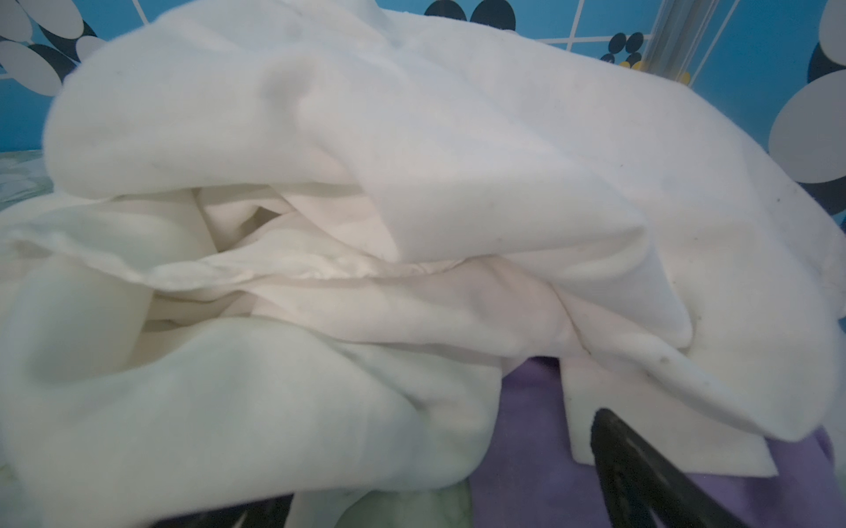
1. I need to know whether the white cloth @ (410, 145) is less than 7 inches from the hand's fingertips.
Yes
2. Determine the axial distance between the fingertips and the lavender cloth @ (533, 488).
About 0.7 centimetres
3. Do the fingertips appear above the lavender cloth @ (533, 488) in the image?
Yes
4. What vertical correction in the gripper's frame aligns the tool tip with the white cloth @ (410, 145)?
7.8 centimetres up
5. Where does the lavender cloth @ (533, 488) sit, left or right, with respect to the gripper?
Right
